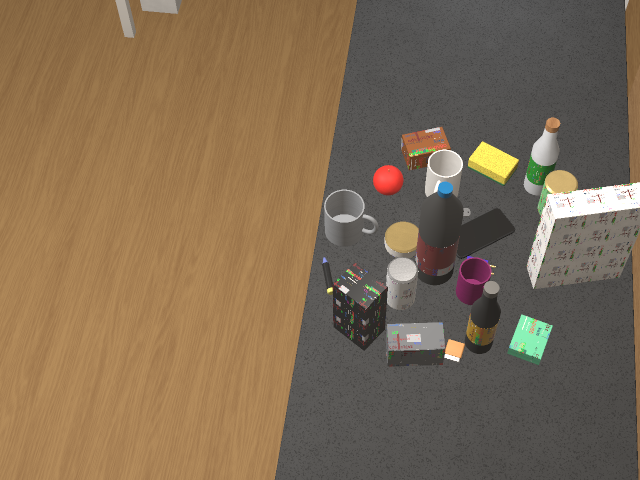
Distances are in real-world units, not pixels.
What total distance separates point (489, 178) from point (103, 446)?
1383 mm

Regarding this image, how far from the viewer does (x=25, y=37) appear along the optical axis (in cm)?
385.0

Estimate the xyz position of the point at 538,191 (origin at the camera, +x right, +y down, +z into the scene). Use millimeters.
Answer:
(513, -114, 2380)

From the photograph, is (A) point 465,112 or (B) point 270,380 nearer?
(A) point 465,112

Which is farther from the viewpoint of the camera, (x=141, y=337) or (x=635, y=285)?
(x=141, y=337)

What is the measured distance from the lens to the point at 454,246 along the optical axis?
2155mm

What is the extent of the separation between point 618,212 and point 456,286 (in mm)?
395

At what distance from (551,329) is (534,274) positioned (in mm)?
133

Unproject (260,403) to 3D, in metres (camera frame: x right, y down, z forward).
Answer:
(-0.177, 0.486, 3.017)

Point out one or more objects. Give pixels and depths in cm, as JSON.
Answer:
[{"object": "plug", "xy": [454, 351], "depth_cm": 216.6}, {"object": "mug", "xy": [472, 279], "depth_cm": 226.8}]

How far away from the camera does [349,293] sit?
2.045 metres

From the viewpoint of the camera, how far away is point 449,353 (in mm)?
2163

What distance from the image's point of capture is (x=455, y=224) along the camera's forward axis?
6.806 ft

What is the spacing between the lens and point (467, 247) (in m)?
2.309

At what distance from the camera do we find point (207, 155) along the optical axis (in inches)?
138.83

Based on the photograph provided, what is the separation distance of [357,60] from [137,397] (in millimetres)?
1205

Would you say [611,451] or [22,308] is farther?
[22,308]

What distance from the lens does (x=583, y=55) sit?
8.633 feet
